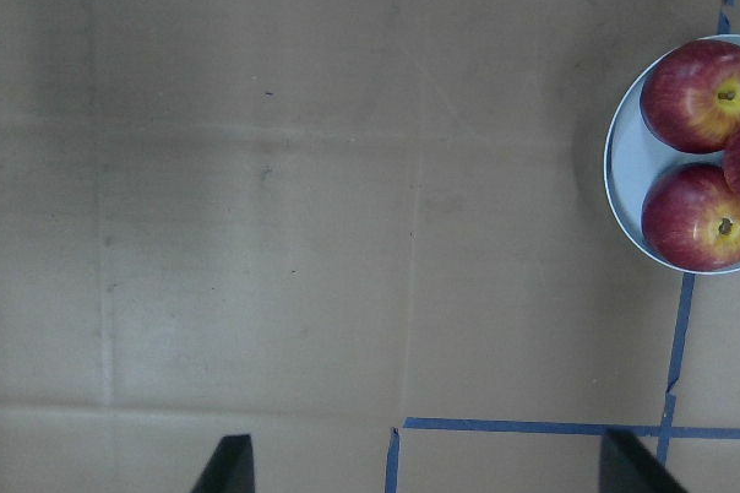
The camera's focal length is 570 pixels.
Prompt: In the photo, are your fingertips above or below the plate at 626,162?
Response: Below

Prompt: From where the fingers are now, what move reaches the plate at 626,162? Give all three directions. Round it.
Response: Right by 0.18 metres, up by 0.09 metres, forward by 0.30 metres

